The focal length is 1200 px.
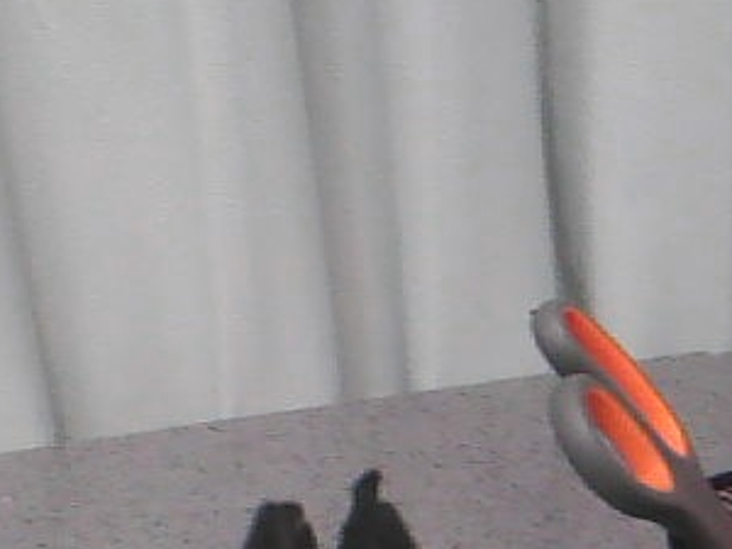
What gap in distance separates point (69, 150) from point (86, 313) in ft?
0.301

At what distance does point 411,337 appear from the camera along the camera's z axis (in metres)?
0.689

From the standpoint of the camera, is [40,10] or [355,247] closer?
[40,10]

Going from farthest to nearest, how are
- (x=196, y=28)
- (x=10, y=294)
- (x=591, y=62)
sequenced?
(x=591, y=62) > (x=10, y=294) > (x=196, y=28)

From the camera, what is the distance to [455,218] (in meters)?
0.656

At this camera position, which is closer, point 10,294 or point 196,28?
point 196,28

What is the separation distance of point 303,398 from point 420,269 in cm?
9.8

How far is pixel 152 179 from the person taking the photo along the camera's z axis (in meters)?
0.622

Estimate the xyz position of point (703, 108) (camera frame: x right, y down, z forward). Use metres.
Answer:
(0.186, -0.091, 0.669)

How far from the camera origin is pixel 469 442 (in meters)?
0.636

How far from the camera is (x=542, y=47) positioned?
0.668 meters

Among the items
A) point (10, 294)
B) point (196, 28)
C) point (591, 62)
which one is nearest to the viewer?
point (196, 28)

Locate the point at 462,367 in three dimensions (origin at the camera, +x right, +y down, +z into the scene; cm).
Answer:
(5.5, 5.3, 69.5)

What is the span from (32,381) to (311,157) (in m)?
0.190

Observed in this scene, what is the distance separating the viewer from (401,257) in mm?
669

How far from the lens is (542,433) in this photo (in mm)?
644

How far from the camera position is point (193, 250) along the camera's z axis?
0.633m

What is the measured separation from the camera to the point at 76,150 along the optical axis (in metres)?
0.619

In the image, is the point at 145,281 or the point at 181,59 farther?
the point at 145,281

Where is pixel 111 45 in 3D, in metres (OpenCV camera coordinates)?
(-0.128, -0.115, 0.598)

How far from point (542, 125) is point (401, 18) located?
11.7cm

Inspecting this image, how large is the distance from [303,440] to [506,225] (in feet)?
0.537

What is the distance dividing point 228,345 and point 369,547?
55.3 centimetres
